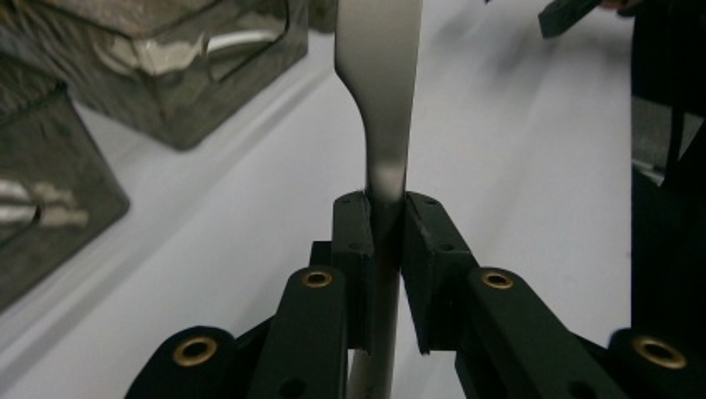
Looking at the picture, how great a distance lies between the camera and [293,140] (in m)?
0.246

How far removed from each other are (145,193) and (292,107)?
0.380 ft

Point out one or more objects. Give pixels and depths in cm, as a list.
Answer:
- knife [382,125]: 9.5 cm

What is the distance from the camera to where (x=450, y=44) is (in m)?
0.342

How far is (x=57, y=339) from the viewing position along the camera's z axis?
0.513ft

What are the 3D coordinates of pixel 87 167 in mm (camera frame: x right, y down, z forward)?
(-124, -15, 168)

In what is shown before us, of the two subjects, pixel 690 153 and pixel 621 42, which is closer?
pixel 621 42

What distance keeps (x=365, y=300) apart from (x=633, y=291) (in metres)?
0.239

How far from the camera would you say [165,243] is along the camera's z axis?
7.50 inches

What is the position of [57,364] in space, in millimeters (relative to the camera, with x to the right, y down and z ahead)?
(-124, 69, 150)

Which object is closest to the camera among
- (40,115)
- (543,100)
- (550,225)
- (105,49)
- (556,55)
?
(40,115)

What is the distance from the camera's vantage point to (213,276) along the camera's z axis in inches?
7.13

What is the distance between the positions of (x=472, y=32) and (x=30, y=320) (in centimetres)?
39.8

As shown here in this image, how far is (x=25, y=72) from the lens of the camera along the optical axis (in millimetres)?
156

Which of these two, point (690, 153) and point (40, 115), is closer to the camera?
point (40, 115)

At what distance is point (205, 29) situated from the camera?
7.77 inches

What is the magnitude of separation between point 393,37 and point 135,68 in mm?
164

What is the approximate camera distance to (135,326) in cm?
16.2
